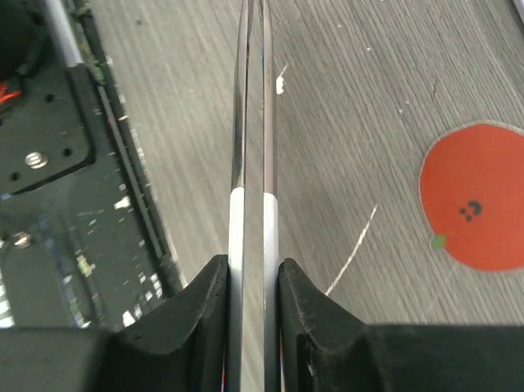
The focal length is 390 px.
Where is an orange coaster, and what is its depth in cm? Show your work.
Position in the image: (494, 191)
Opposite edges: (479, 124), (513, 269)
Size in pixels = sqrt((513 - 479)**2 + (269 - 124)**2) = 149 px
Actual size ~ 8.4 cm
Depth = focal length * actual size / size in pixels = 390 * 8.4 / 149 = 22.0 cm
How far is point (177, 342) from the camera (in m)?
0.069
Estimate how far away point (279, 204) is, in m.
0.236
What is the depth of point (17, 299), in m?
0.252
